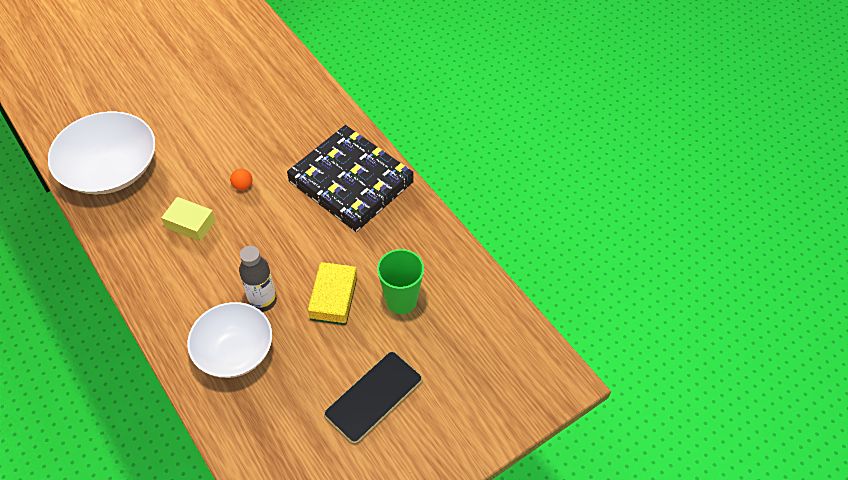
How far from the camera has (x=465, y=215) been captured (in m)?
2.570

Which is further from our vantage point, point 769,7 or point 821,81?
point 769,7

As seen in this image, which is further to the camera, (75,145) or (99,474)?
(99,474)

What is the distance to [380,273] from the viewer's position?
4.549 ft

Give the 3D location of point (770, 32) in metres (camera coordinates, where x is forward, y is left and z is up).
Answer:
(3.034, -1.218, 0.729)

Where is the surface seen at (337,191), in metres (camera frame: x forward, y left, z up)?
(1.547, 0.155, 0.087)

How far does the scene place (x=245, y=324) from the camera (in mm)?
1414

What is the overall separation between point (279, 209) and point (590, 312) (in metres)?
1.121

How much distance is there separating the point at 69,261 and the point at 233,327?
4.151 ft

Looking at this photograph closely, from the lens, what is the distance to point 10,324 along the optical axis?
7.705 feet

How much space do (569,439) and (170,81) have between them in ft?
4.192

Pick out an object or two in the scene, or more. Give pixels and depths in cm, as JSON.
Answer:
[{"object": "phone", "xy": [372, 397], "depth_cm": 134.8}, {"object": "block", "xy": [188, 219], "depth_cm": 151.2}]

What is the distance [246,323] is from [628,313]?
50.97 inches

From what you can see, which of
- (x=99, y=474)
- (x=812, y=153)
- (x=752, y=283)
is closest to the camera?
(x=99, y=474)

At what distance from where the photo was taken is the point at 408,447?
1311 mm

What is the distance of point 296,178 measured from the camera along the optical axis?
1565mm

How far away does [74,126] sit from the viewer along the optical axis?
160.7cm

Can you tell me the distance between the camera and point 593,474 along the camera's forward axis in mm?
2123
